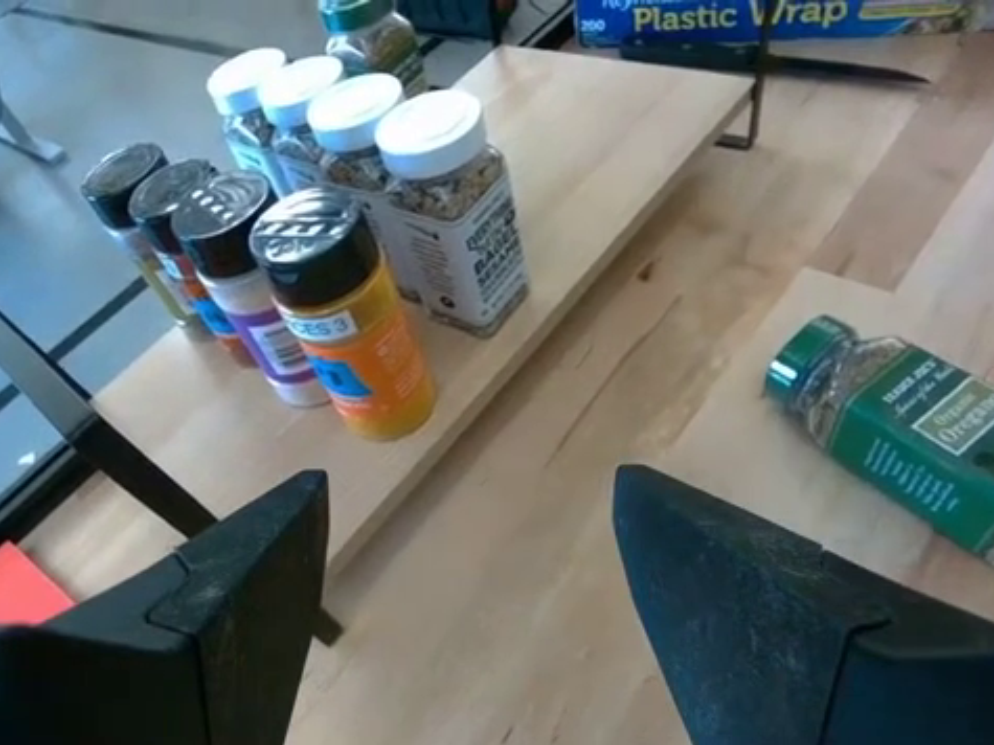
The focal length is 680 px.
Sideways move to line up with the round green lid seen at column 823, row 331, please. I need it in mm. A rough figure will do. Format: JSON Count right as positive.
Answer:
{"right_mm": 170}
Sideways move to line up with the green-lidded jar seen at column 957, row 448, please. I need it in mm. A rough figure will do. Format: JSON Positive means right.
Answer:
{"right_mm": 190}
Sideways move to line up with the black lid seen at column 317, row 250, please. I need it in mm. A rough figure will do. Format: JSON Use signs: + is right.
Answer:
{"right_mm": -40}
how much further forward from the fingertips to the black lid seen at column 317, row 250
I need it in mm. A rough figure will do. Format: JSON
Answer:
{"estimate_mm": 141}
